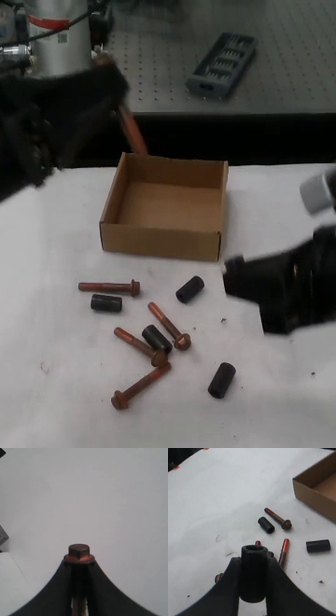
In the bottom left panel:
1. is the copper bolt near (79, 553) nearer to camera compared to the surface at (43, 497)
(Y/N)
Y
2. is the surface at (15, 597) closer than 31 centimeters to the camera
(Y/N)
N
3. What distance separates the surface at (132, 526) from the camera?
Approximately 76 centimeters
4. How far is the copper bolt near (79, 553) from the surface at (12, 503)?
Approximately 89 centimeters
